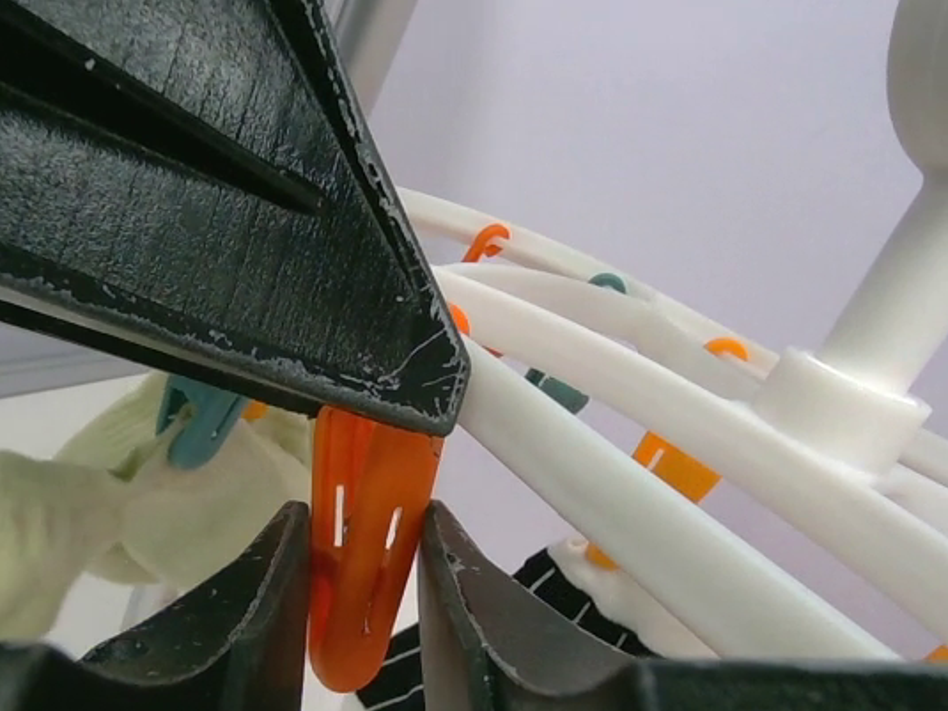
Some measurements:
> fingers to the teal clip located at 218,408 how far
50 mm, roughly.
> State the lateral offset of the orange clip located at 372,470 with respect to the gripper tips.
My estimate is 2 mm to the right.
